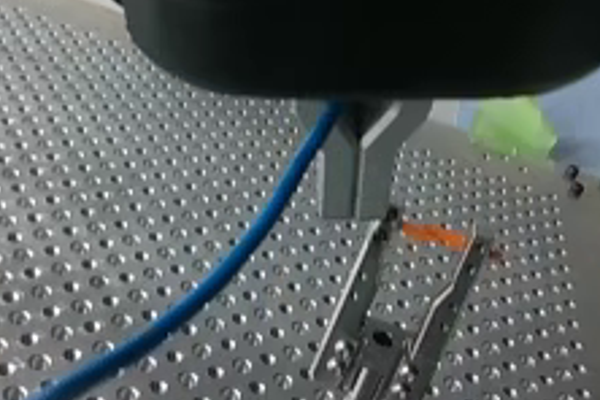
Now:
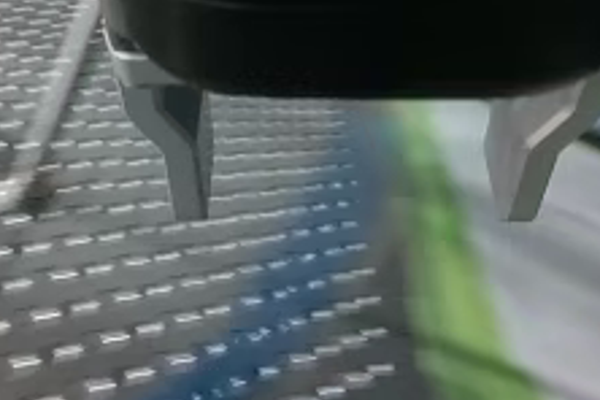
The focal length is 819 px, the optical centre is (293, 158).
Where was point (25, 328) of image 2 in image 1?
out of view
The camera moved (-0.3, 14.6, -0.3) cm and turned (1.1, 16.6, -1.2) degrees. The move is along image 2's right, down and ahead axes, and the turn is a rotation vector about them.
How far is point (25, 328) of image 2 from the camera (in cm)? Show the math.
In image 1: out of view, so can't triangulate
Estimated depth: about 21.9 cm
